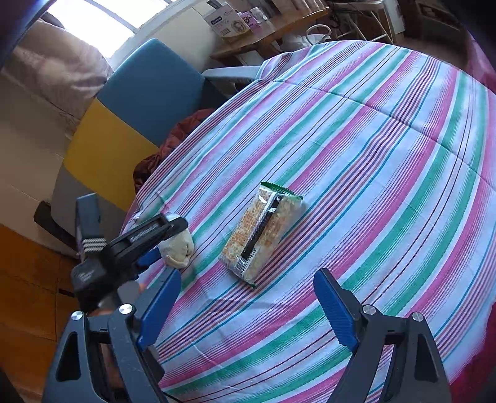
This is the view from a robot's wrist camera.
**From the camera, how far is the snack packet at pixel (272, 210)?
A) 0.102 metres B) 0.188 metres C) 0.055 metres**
B)

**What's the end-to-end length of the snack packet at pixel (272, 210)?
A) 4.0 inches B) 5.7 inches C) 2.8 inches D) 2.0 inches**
A)

